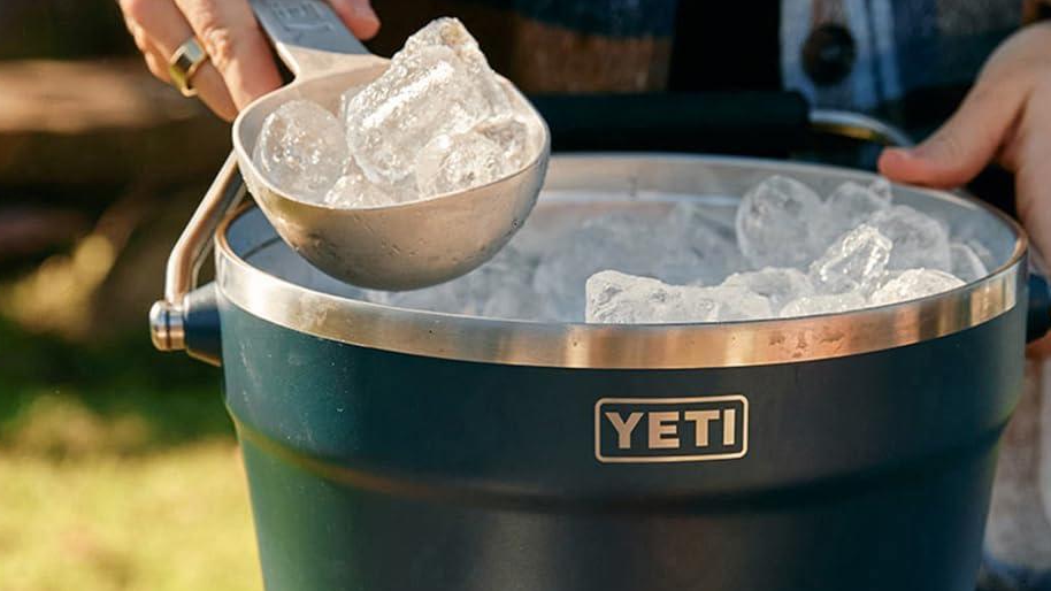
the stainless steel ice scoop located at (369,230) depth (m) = 0.993
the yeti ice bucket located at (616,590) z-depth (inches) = 37.6
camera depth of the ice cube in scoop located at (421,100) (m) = 1.037
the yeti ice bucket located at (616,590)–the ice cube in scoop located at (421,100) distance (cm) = 18.4
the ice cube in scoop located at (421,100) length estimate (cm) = 5.2
